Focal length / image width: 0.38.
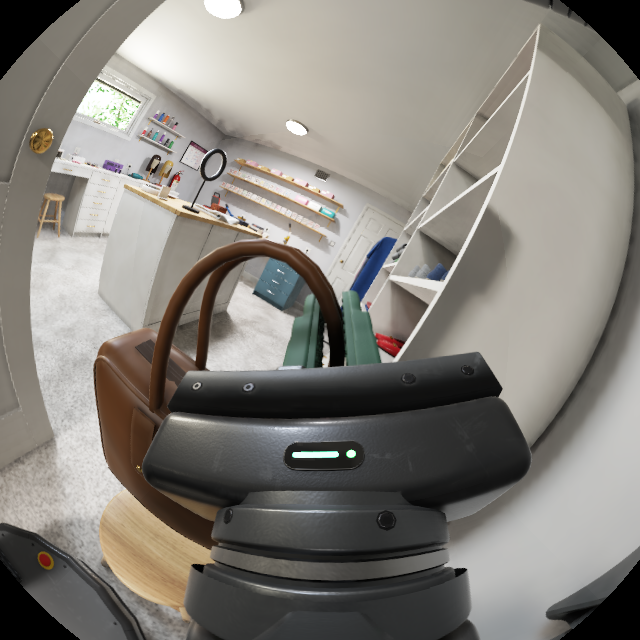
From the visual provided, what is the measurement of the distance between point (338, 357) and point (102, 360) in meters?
0.18

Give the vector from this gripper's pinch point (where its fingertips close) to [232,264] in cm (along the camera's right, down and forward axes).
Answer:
(-6.7, -2.7, -1.4)

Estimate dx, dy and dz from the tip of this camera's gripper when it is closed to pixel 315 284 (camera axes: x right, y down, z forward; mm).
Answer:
(-11, -8, -40)

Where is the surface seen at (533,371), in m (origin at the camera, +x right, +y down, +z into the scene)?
(0.375, 0.090, 0.299)

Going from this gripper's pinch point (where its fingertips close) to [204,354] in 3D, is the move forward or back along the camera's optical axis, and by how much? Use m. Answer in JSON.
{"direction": "forward", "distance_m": 0.026}

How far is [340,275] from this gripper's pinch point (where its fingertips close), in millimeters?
3637

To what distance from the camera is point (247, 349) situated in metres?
2.00

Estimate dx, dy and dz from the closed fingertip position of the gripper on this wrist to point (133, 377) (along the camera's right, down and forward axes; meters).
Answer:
(-0.145, 0.052, -0.028)

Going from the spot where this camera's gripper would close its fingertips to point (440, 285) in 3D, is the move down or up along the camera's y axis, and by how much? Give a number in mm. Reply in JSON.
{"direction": "up", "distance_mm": 43}

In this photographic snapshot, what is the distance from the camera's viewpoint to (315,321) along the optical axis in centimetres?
12.9

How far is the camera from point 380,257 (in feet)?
6.01

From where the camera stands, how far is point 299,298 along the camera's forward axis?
3.90 m

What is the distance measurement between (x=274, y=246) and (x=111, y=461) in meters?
0.26

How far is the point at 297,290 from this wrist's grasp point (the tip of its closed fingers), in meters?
3.48

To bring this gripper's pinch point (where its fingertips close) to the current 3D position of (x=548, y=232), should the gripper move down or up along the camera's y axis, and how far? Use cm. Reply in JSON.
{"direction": "up", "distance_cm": 13.5}

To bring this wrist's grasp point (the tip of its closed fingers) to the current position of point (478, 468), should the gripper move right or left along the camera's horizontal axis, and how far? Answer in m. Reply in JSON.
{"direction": "right", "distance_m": 0.027}

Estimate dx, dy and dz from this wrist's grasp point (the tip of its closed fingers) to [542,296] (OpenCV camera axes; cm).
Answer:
(35.6, -2.9, 11.1)

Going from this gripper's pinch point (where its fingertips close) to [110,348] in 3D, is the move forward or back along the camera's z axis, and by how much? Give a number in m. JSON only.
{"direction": "back", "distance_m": 0.028}

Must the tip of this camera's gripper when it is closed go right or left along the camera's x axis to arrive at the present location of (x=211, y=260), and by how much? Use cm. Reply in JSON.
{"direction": "left", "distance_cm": 6.9}
